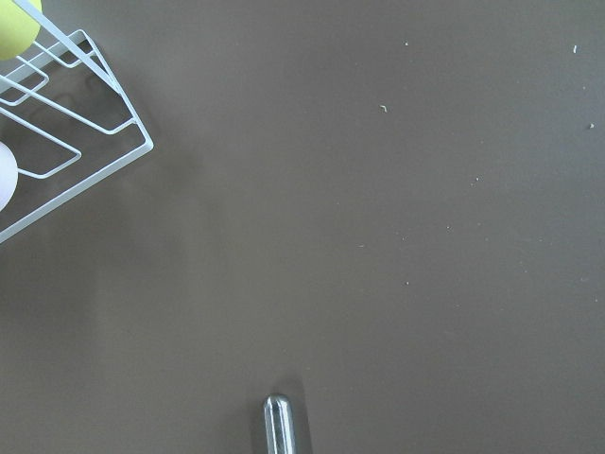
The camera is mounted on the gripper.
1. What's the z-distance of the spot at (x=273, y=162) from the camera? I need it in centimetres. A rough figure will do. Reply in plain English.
That's 39 cm.
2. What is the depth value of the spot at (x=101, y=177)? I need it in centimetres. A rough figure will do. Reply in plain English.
Close to 39 cm.
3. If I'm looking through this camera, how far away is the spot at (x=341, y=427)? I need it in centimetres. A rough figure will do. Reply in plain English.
It's about 36 cm away.
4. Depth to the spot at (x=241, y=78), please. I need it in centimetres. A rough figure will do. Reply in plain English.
40 cm or so.
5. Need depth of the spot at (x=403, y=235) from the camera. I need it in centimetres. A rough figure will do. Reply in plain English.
I'd say 38 cm.
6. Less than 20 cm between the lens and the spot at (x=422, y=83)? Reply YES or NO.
NO
